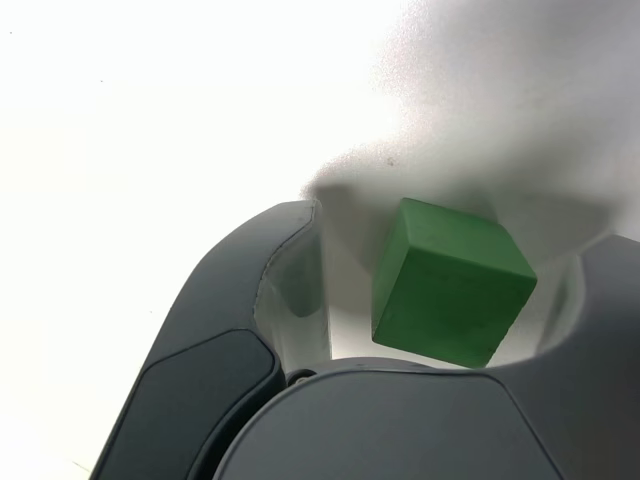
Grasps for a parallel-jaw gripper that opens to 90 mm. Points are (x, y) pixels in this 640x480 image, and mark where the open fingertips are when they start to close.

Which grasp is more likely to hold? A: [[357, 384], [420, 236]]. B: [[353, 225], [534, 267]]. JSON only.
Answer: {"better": "B", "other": "finger_hits_object"}

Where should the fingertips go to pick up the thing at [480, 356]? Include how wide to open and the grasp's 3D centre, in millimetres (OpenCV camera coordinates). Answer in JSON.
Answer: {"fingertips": [[325, 226], [541, 301]], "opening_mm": 90, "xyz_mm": [46, 9, 150]}

